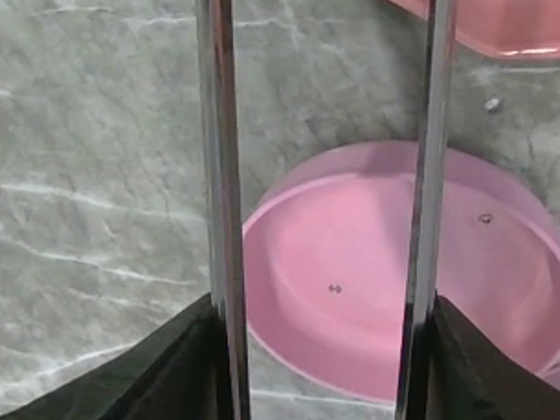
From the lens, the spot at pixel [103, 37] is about 23.1 cm away.
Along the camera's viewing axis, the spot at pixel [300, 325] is 26.8 cm out.
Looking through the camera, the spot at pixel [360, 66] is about 22.3 cm away.
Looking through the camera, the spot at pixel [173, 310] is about 28.7 cm away.
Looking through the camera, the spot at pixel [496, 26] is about 19.0 cm away.
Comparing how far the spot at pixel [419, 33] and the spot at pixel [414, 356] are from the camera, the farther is the spot at pixel [419, 33].
